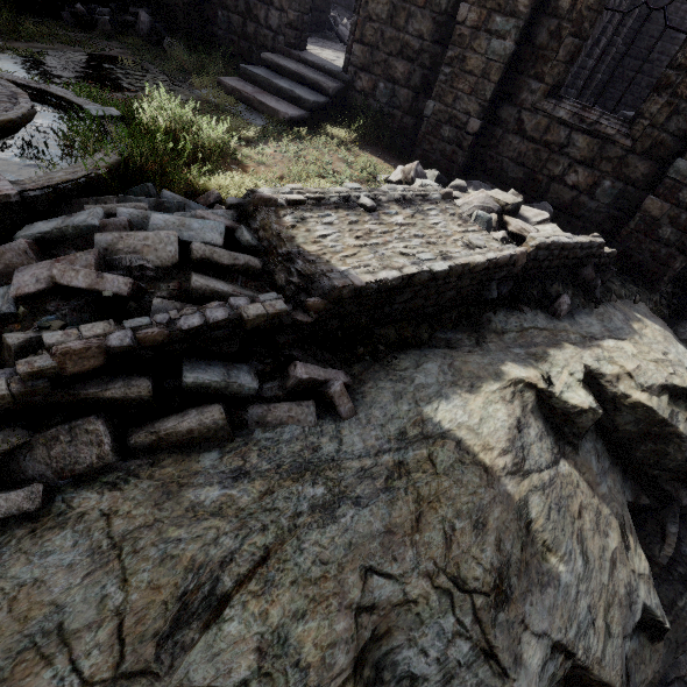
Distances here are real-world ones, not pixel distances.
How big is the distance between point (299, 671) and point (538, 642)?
2.03 meters

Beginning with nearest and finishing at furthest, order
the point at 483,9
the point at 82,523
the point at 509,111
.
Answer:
the point at 82,523 < the point at 483,9 < the point at 509,111

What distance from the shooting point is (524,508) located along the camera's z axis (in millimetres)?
3517

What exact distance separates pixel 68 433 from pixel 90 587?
1059mm

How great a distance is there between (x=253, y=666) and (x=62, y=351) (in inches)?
92.1

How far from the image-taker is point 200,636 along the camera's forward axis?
220cm

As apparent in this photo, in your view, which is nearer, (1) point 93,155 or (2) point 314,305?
(2) point 314,305

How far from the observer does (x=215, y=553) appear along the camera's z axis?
8.06ft

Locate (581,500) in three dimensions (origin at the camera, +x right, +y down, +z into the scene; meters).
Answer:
(2.87, 1.89, 4.38)

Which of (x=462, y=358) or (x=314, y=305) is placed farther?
(x=462, y=358)

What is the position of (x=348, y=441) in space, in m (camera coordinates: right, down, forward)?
(0.05, 0.92, 3.45)

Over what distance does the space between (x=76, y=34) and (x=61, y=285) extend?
11264mm

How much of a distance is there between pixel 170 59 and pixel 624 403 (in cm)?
1320

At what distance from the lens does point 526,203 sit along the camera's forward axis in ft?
28.4

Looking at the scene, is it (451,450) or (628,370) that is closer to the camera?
(451,450)

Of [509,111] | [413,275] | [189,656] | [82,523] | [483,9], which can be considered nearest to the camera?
[189,656]

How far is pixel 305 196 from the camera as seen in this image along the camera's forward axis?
482 centimetres

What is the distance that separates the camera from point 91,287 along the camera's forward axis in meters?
3.14

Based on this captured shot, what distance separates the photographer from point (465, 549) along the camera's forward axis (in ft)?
9.78

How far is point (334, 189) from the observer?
5213mm

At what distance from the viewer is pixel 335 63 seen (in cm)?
1044

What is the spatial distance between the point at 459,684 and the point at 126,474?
2842mm

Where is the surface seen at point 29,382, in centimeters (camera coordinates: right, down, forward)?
(-212, 27, 256)
